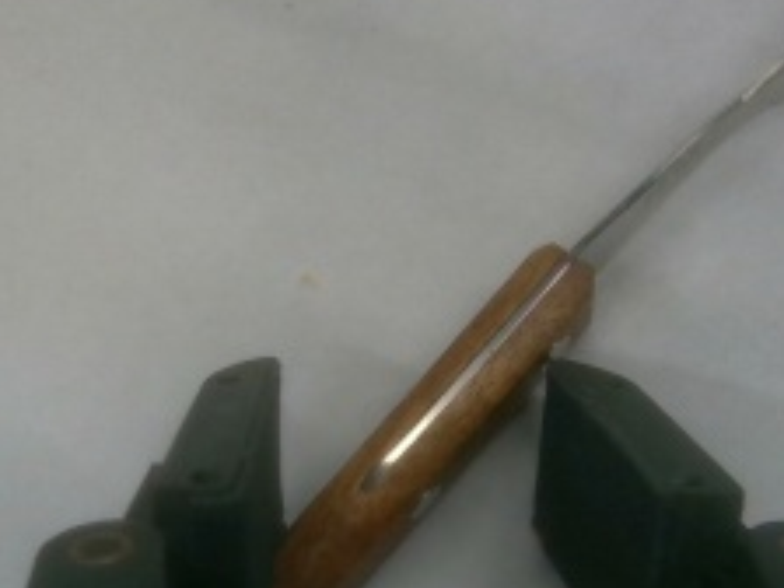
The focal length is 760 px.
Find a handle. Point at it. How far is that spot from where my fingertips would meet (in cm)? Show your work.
Where the fingertips would meet: pixel (402, 412), depth ~ 11.2 cm
Handle: pixel (355, 519), depth ~ 9.7 cm
Ahead = object depth - fingertip depth = 9.7 - 11.2 = -1.5 cm
Right of the fingertips ~ -0.7 cm
Down from the fingertips ~ 1.3 cm
Total distance = sqrt(ahead**2 + right**2 + down**2) = sqrt((-1.5)**2 + (-0.7)**2 + 1.3**2) = 2.1 cm
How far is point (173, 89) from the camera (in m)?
0.129
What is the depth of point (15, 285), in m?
0.125
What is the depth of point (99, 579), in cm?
6.3
